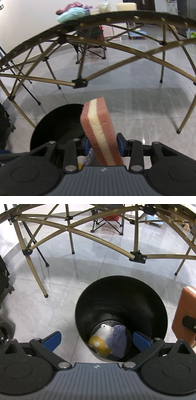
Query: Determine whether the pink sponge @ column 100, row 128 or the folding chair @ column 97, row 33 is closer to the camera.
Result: pink sponge
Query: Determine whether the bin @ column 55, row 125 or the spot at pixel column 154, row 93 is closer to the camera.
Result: bin @ column 55, row 125
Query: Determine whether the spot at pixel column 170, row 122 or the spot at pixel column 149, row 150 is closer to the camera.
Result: spot at pixel column 149, row 150
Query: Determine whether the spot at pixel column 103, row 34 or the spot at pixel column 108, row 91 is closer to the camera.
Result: spot at pixel column 108, row 91
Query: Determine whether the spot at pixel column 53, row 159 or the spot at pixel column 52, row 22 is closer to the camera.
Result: spot at pixel column 53, row 159
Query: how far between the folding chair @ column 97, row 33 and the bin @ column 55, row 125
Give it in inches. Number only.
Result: 46.9
